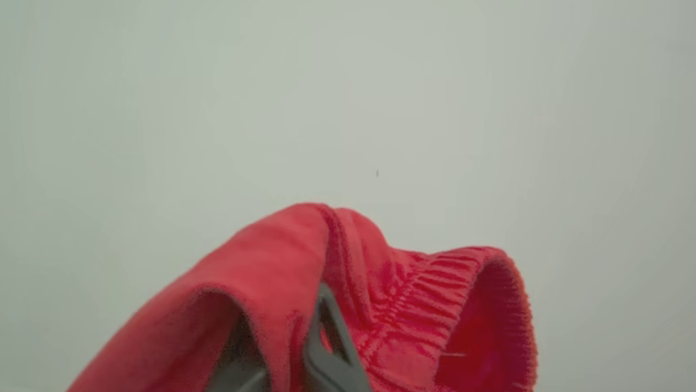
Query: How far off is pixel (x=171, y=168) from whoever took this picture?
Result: 70.4 cm
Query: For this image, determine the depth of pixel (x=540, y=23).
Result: 69.0 cm
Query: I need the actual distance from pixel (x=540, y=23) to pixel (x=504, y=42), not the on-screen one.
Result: 5.3 cm
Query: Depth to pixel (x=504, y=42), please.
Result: 69.2 cm
